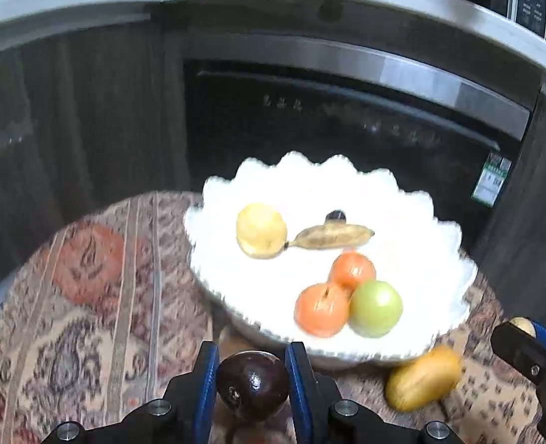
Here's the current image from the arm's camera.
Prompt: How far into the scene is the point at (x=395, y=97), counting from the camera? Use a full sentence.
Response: The camera sees the point at (x=395, y=97) at a depth of 41.9 cm.

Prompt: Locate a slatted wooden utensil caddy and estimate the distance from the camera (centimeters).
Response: This photo doesn't show any slatted wooden utensil caddy.

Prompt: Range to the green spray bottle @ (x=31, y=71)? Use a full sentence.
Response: I can't answer that: there isn't a green spray bottle in the photo.

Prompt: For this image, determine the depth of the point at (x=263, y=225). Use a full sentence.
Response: The depth of the point at (x=263, y=225) is 29.9 cm.

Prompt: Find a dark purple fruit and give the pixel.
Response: (x=252, y=385)

